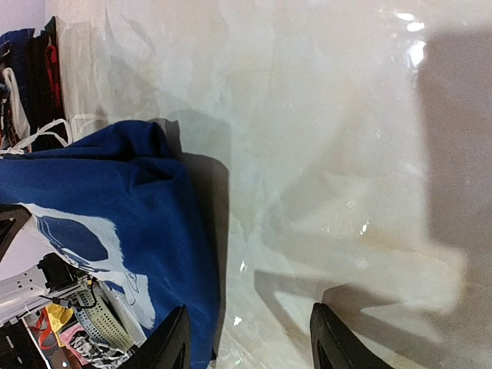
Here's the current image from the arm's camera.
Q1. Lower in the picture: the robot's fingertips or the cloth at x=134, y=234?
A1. the robot's fingertips

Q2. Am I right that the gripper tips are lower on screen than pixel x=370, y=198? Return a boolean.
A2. true

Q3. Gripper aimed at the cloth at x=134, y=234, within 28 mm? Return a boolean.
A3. false

